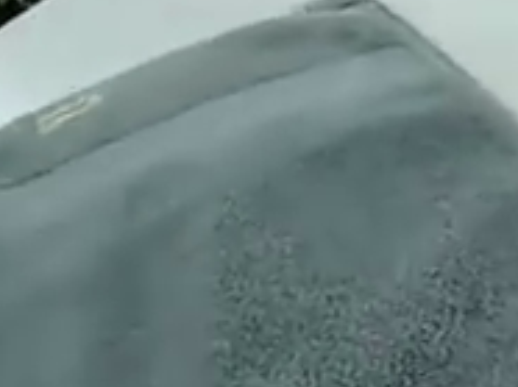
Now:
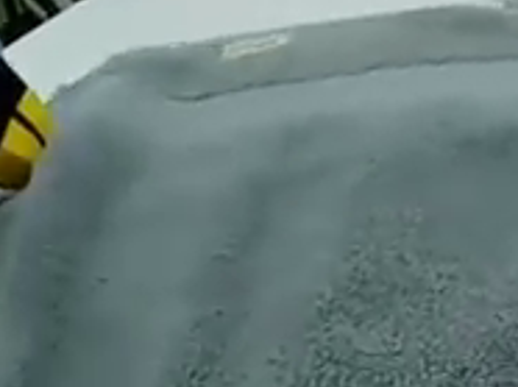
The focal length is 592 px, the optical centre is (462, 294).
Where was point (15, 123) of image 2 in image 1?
moved
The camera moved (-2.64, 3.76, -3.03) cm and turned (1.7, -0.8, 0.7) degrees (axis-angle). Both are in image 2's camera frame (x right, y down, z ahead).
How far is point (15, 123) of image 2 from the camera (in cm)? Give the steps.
Same point in image 1: it moved, so can't triangulate
Estimated depth ≈ 19.4 cm
